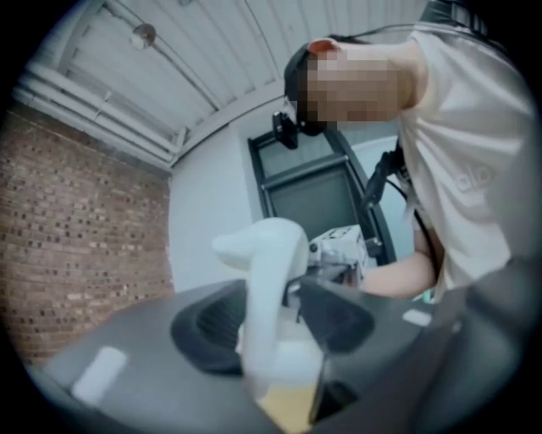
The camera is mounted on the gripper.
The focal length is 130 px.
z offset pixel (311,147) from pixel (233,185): 1 foot
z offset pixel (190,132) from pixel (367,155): 1 foot
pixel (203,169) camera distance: 4 feet
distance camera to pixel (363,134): 4 feet
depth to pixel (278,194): 4 feet
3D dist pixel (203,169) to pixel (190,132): 2 feet
